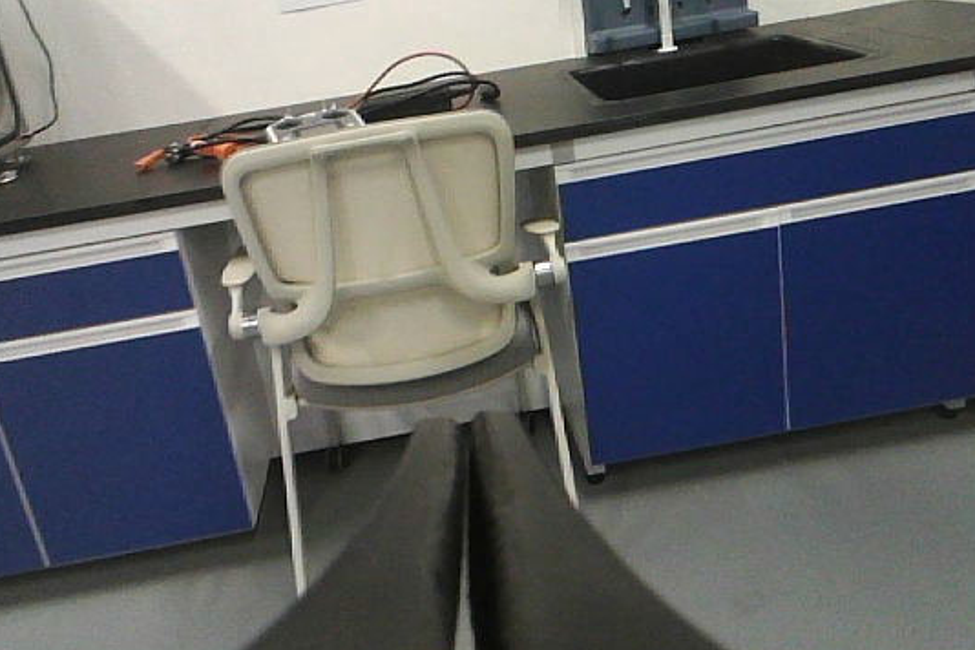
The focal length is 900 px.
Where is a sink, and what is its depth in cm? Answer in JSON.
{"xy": [712, 61], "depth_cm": 190.0}
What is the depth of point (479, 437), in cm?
10.8
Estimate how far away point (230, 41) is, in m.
2.136
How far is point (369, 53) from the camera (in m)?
2.179
